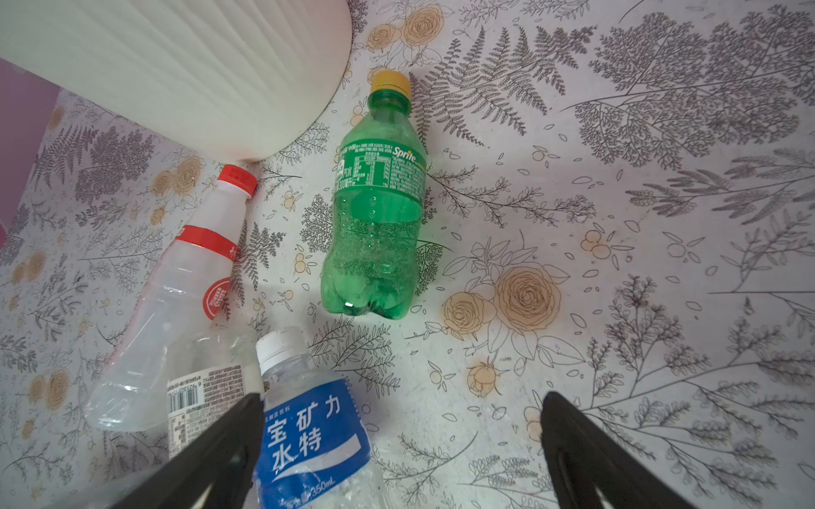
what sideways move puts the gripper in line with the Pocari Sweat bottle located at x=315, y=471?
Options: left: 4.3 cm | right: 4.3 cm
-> left: 4.3 cm
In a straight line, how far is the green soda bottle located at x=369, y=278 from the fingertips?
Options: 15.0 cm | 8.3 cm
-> 8.3 cm
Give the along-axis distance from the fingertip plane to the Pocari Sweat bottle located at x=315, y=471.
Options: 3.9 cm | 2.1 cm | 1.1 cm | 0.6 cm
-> 2.1 cm
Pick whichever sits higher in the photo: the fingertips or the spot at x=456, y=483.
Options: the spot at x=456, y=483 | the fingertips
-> the fingertips
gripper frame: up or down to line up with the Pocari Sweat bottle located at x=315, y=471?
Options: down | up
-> down
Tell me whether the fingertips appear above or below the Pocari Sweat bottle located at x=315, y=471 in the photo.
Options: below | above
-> above
